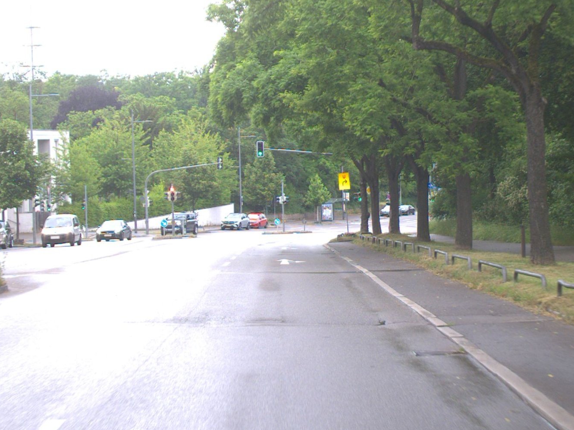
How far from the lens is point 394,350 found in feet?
51.7

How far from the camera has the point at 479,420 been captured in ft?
34.1

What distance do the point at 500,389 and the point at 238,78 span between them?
121 ft

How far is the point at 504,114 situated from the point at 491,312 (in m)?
21.3

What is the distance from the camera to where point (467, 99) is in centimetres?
3843

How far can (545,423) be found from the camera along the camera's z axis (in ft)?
33.2

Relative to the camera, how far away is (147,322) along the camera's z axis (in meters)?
19.1

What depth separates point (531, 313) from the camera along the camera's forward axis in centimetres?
1953

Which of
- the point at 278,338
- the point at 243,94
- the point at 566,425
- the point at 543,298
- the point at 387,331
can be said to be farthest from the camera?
the point at 243,94

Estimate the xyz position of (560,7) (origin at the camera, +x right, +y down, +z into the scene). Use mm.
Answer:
(4911, -3711, 26508)

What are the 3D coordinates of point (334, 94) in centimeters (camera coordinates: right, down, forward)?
(119, -297, 3672)

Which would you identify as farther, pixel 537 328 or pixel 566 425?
pixel 537 328

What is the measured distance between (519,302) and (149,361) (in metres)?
8.40

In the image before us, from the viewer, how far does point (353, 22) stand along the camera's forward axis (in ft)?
117

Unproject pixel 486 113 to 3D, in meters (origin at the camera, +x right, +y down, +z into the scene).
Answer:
(5.04, -2.56, 37.28)

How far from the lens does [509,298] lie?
22.3 meters

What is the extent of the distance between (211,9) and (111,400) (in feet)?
92.3

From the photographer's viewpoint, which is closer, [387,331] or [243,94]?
[387,331]

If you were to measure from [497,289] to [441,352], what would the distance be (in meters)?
8.62

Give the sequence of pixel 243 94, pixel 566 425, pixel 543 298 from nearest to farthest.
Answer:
pixel 566 425, pixel 543 298, pixel 243 94

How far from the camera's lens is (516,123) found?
3774 cm

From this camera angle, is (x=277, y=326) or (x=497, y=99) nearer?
(x=277, y=326)

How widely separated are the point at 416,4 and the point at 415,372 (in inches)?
595
